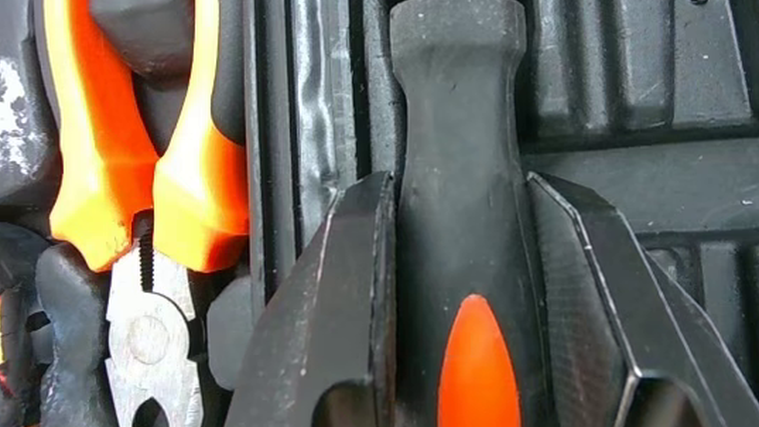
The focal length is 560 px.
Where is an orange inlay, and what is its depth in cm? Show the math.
Pixel: (455, 379)
Edges: (438, 392), (518, 392)
Size in pixels = 518 − 438 = 80 px
Actual size ≈ 1.1 cm
Depth = focal length × actual size / size in pixels = 560 × 1.1 / 80 = 7.7 cm
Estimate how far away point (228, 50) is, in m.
0.108
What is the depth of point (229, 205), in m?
0.109
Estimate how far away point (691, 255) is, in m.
0.101
